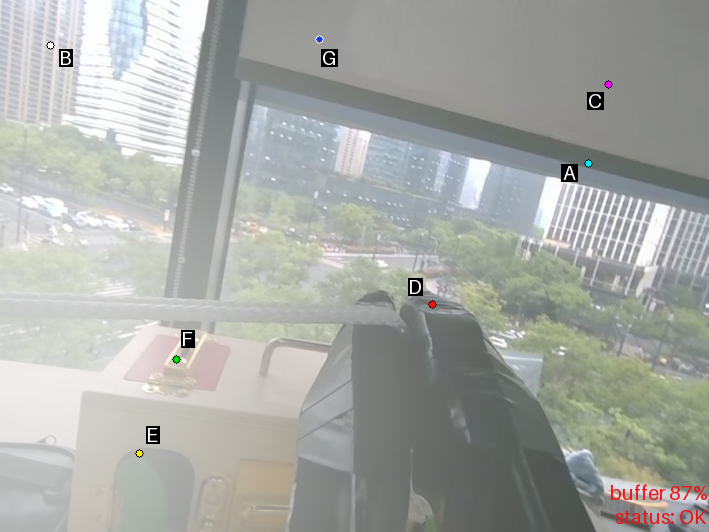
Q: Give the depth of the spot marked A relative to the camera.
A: 666 mm
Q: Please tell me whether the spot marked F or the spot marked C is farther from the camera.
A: the spot marked C
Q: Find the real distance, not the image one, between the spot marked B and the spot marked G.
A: 433 mm
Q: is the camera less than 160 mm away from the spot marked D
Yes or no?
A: yes
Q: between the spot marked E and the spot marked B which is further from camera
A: the spot marked B
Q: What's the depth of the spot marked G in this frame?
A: 582 mm
